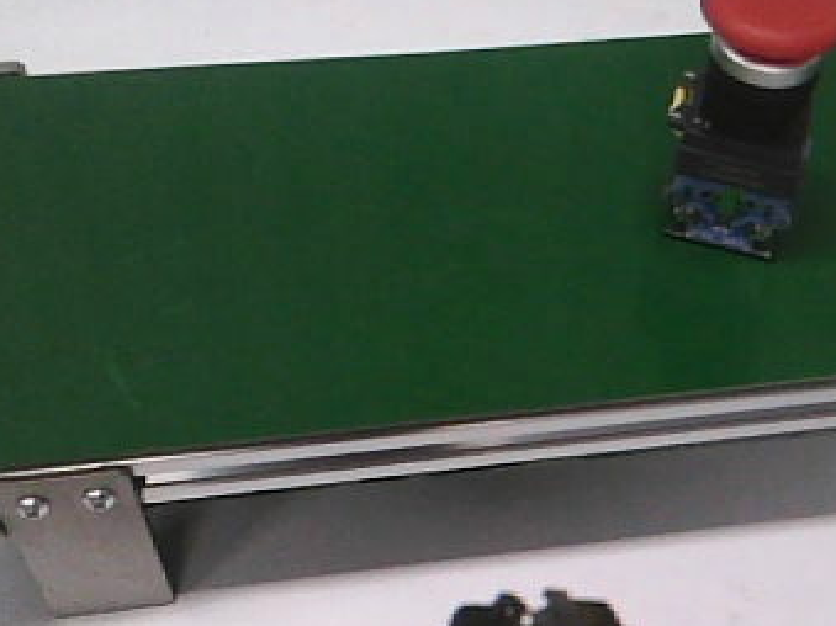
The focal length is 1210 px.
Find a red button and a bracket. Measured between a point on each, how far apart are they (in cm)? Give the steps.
Red button: pixel (760, 99), depth: about 31.5 cm
Bracket: pixel (85, 543), depth: about 32.2 cm
Difference in the image plane: about 21.1 cm
Depth difference = 32.2 - 31.5 = 0.7 cm
Total distance = sqrt(difference in the image plane^2 + depth difference^2) = sqrt(21.1^2 + 0.7^2) = 21.1 cm
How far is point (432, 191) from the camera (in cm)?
36.4
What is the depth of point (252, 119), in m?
0.379
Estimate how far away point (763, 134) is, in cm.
32.4
